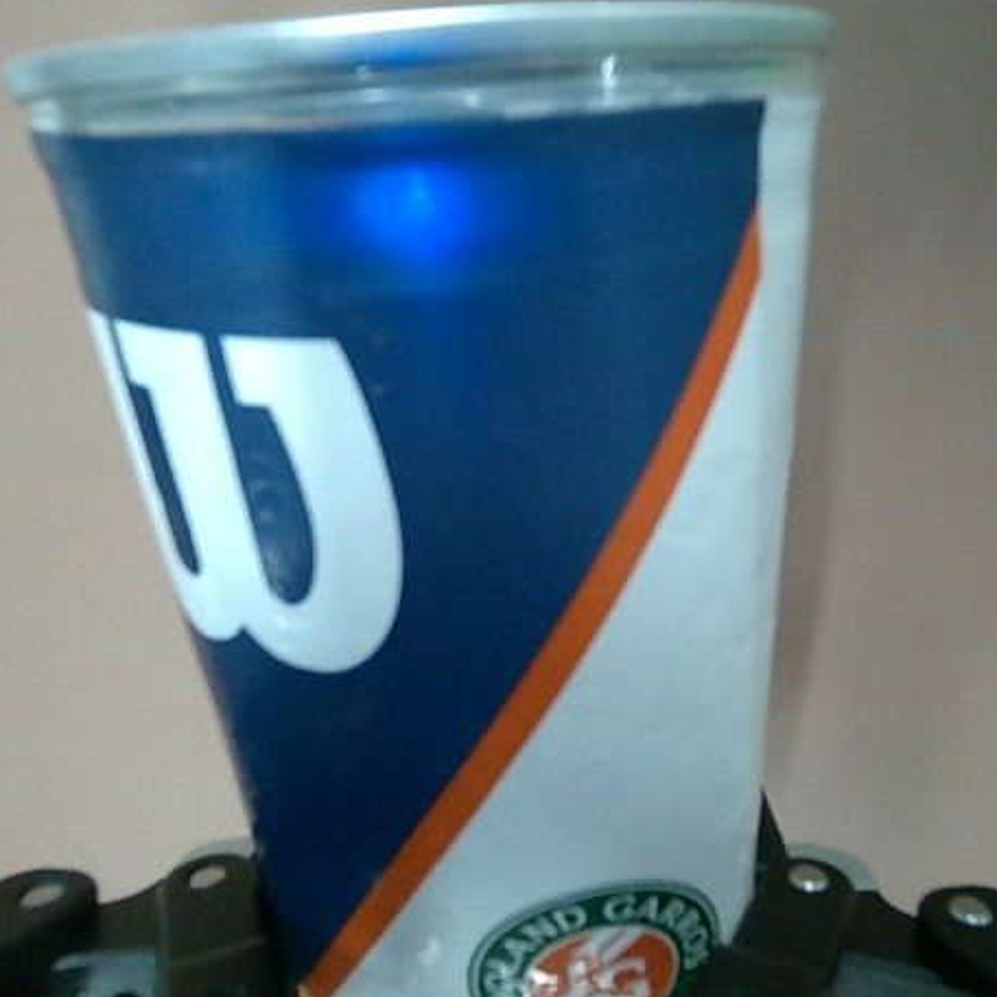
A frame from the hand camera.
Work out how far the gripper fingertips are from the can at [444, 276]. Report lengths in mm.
132mm
